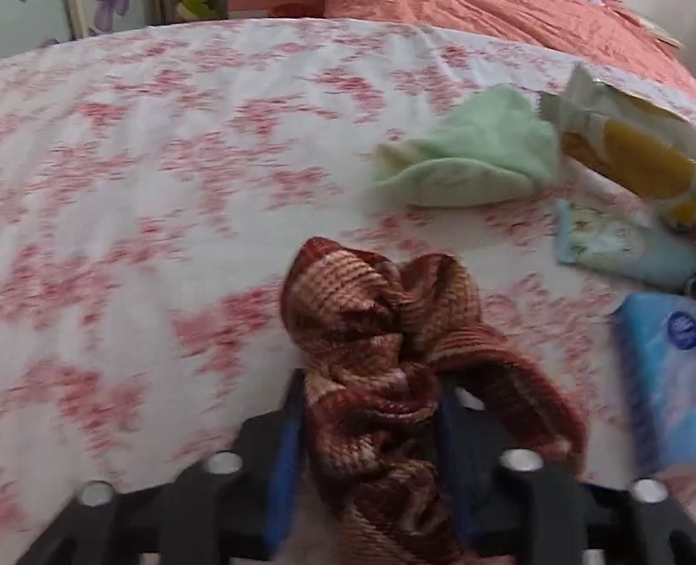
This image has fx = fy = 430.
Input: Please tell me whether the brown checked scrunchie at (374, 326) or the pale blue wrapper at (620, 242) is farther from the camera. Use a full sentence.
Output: Between the pale blue wrapper at (620, 242) and the brown checked scrunchie at (374, 326), the one that lies farther from the camera is the pale blue wrapper.
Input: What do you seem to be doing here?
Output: I seem to be handling a crumpled fabric item on a patterned cloth surface with my gripper.
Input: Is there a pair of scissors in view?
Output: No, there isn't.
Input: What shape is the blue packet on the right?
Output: Roughly rectangular.
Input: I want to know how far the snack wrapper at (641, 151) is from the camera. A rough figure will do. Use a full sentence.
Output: In this image, the depth of the snack wrapper at (641, 151) is roughly 0.17 metres.
